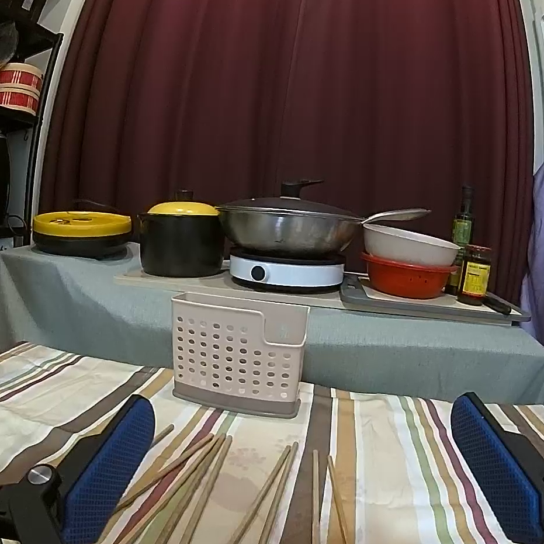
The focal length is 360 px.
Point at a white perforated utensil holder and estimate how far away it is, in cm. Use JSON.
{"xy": [236, 348], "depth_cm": 46.1}
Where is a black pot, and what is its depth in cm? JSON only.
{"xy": [181, 237], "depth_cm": 76.8}
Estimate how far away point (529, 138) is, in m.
0.831
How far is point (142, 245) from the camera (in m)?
0.800
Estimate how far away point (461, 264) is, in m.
0.738
